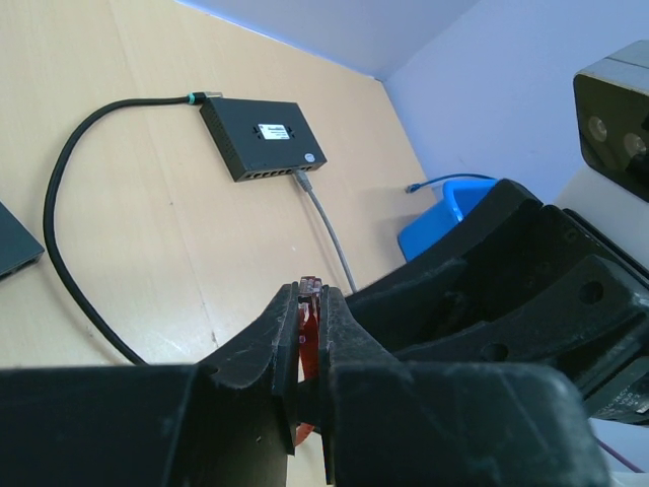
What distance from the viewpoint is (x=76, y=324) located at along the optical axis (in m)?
0.29

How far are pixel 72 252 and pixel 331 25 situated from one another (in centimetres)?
57.6

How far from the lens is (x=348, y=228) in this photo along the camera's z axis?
581 mm

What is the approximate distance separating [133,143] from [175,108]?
0.268 ft

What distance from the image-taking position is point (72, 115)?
0.36m

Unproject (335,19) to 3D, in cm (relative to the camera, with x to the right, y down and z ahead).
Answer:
(1.3, -39.2, 67.3)

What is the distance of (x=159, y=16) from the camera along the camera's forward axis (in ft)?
1.61

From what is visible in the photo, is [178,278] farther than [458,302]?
Yes

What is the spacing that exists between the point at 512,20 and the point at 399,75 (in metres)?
0.24

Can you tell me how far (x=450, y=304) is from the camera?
0.574 ft

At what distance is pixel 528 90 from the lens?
0.73 metres

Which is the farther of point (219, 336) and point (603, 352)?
point (219, 336)

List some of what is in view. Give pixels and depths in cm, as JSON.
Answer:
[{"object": "switch", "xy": [262, 136], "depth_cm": 49.2}, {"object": "plug", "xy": [309, 294], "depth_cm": 13.1}]

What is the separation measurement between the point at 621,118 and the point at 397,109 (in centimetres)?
81.8

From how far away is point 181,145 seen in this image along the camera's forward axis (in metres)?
0.43

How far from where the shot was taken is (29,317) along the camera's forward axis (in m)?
0.28

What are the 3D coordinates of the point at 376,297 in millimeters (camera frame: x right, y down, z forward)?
(21, 20, 166)
